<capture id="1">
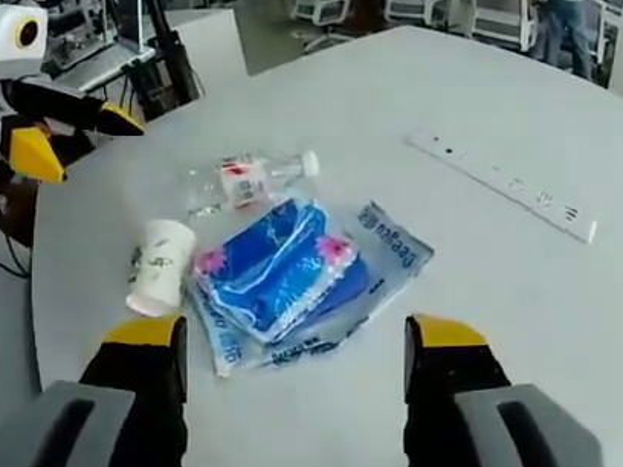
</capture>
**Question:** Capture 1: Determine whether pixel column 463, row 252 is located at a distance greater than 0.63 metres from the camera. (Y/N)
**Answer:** N

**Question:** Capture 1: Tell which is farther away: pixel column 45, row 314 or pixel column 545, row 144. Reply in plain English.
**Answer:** Comparing how far pixel column 45, row 314 and pixel column 545, row 144 are from the camera, the farther is pixel column 545, row 144.

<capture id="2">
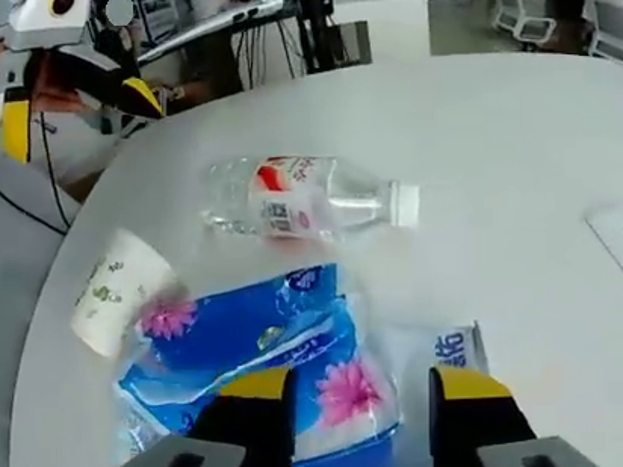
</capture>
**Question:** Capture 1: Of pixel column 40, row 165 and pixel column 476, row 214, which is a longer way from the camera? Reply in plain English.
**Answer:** Comparing pixel column 476, row 214 and pixel column 40, row 165, the more distant object is pixel column 476, row 214.

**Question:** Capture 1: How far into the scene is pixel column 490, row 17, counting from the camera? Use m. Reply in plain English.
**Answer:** Relative to the camera, pixel column 490, row 17 sits at a depth of 1.74 metres.

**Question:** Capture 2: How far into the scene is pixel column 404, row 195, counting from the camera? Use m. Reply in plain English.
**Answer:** Relative to the camera, pixel column 404, row 195 sits at a depth of 0.20 metres.

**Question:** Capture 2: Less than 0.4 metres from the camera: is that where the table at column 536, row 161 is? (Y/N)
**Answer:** Y

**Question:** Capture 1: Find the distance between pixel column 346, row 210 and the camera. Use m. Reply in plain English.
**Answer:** Judging by eye, pixel column 346, row 210 is 0.37 metres from the camera.

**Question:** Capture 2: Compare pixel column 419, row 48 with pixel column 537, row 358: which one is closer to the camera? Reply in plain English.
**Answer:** Of pixel column 419, row 48 and pixel column 537, row 358, the lower depth value goes to pixel column 537, row 358.

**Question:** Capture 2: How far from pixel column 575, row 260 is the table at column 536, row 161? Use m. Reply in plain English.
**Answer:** From the table at column 536, row 161 to pixel column 575, row 260 it is 0.13 metres.

